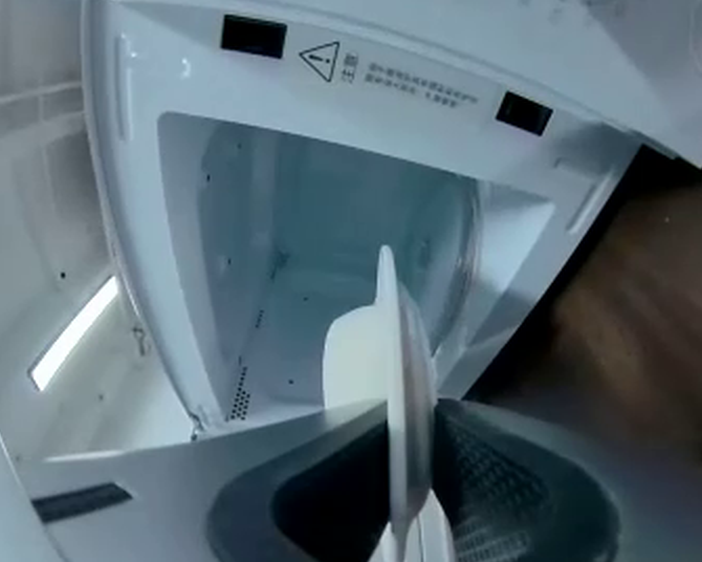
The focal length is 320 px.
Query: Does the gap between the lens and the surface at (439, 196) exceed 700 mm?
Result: nope
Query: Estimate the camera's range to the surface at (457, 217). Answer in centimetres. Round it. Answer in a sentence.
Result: The z-distance from the camera to the surface at (457, 217) is 24 cm.
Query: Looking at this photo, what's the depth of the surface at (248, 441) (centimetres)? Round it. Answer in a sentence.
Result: The distance between the lens and the surface at (248, 441) is 8 cm.
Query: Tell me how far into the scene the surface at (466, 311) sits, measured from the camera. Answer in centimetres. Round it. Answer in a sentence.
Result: The camera is separated from the surface at (466, 311) by 21 cm.
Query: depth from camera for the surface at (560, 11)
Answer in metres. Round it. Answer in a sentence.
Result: The surface at (560, 11) has a depth from the camera of 0.05 m.
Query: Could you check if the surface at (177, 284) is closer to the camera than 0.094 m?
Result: nope
